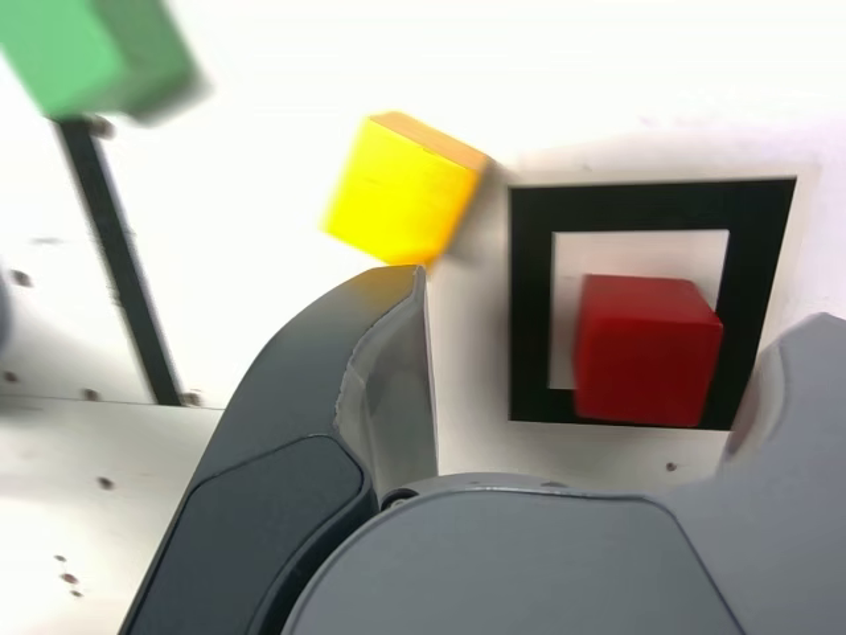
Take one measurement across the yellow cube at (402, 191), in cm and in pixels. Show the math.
True size ≈ 4.1 cm
Edge pixels: (345, 163), (461, 221)
Apparent size = sqrt((461 - 345)^2 + (221 - 163)^2) = 130 px
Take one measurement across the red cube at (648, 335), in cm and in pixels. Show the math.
True size ≈ 5.4 cm
Edge pixels: (641, 422), (653, 279)
Apparent size = sqrt((653 - 641)^2 + (422 - 279)^2) = 144 px
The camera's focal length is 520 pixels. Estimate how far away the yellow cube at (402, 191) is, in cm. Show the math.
Distance = focal length * true size / apparent size = 520 * 4.1 / 130 = 16.4 cm
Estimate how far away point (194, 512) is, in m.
0.067
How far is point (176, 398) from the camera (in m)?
0.273
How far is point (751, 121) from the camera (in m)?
0.170
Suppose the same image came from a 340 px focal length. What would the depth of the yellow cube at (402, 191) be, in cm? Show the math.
Distance = focal length * true size / apparent size = 340 * 4.1 / 130 = 10.7 cm
